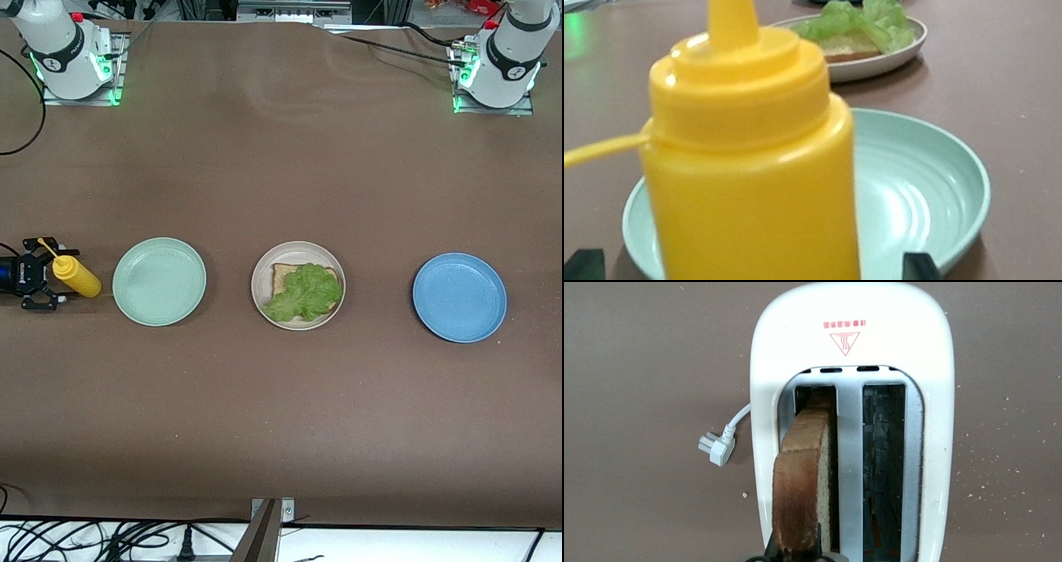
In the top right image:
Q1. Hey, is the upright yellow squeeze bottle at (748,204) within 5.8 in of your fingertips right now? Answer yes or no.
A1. Yes.

